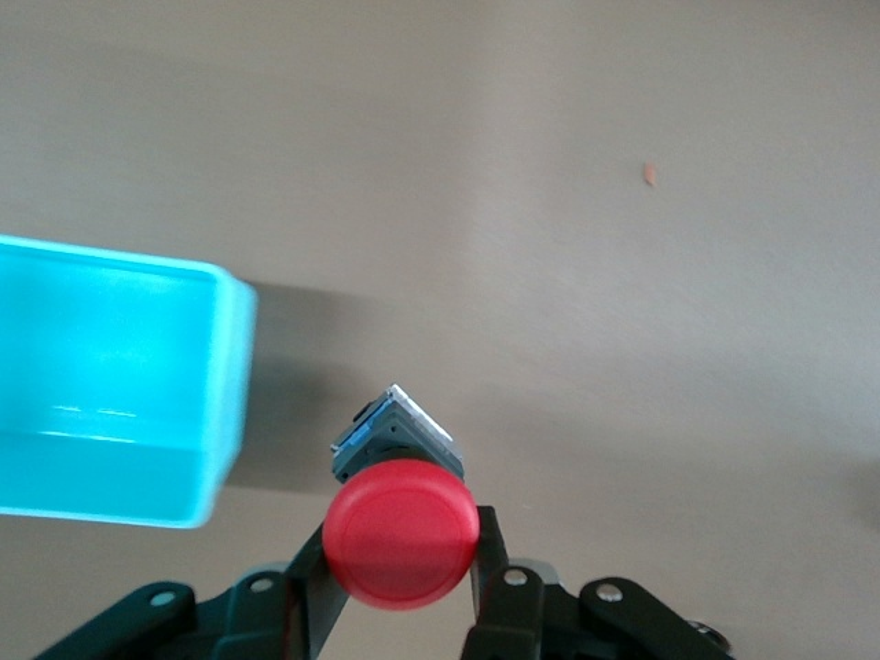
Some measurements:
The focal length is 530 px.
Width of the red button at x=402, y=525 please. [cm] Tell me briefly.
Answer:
3.7cm wide.
